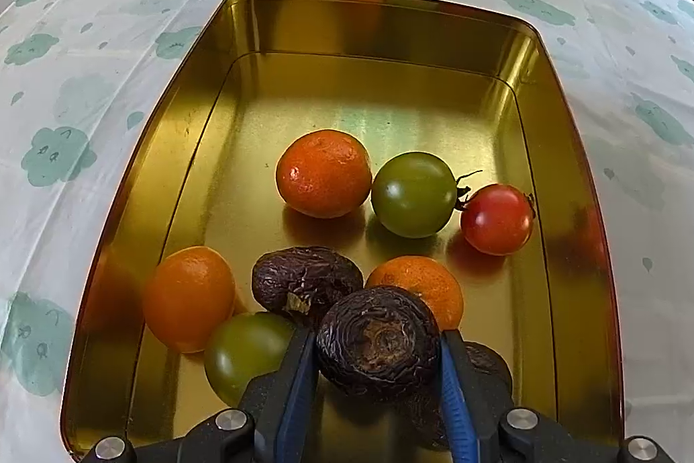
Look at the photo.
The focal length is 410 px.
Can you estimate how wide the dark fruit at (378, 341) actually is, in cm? about 3.4cm
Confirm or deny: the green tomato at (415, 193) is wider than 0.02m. yep
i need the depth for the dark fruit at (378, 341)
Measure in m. about 0.109m
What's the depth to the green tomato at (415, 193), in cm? about 16.3cm
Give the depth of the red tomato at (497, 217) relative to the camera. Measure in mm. about 167mm
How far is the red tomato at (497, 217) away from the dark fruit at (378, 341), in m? about 0.085m
